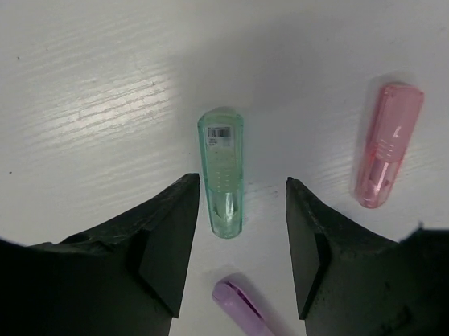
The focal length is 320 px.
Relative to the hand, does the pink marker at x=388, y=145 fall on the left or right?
right
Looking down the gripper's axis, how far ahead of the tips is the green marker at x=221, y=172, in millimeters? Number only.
27
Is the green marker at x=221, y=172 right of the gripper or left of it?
left
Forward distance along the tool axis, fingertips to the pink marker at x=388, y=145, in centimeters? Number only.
4.9
